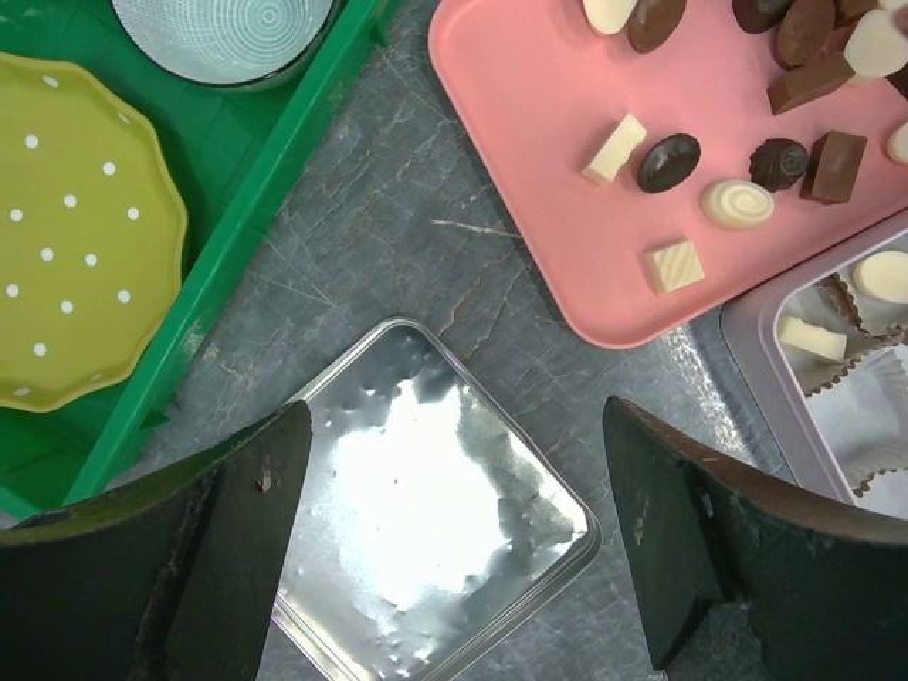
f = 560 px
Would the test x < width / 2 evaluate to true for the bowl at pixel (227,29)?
yes
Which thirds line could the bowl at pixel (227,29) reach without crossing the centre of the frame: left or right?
left
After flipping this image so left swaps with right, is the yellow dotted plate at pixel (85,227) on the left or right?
right
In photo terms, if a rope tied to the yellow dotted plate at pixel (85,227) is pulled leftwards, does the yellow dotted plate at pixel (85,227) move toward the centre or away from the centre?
away from the centre
